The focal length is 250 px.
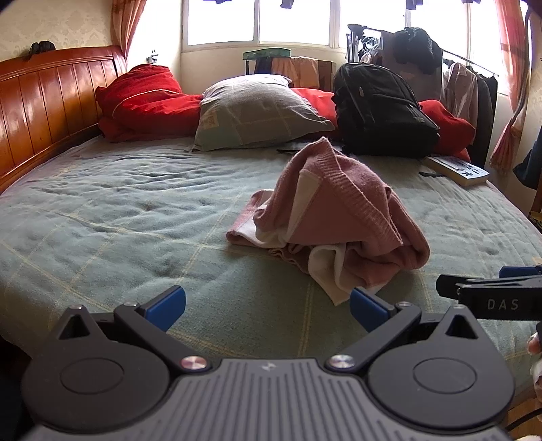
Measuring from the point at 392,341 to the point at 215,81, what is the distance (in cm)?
278.0

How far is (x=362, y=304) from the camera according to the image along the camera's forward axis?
0.12 m

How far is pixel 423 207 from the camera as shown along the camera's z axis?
469 mm

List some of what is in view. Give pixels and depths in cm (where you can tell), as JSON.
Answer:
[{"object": "crumpled pink sweater", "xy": [338, 210], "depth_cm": 25.9}, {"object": "bed", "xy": [101, 210], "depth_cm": 43.1}, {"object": "clothes rack", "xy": [467, 82]}, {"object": "black backpack", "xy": [379, 105], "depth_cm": 65.3}, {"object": "grey pillow", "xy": [257, 111], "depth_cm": 75.6}]

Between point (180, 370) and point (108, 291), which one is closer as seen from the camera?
point (180, 370)

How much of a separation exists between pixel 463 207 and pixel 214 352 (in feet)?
2.08

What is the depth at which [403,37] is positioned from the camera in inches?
49.42

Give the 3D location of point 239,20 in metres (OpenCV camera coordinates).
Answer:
(-0.296, -2.137, 1.941)

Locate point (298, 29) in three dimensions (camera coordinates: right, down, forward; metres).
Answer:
(0.313, -2.016, 1.963)

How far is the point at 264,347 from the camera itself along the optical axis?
0.23 metres

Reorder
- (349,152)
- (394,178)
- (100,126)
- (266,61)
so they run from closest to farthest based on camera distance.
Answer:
(394,178), (349,152), (100,126), (266,61)

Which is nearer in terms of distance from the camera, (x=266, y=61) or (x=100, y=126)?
(x=100, y=126)

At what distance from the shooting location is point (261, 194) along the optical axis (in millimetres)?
428

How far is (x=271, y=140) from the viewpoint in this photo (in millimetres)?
761

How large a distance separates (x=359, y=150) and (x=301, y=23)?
85.98 inches

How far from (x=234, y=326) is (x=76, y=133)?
1314 millimetres

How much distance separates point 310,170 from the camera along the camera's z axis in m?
0.29

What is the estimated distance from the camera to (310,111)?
2.529 ft
